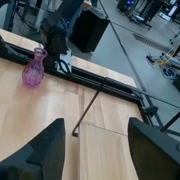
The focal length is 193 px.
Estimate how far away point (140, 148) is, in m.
0.086
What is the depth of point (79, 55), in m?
2.912
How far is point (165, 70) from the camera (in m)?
3.929
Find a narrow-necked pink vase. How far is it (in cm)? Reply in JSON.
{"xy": [34, 70], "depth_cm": 52.8}
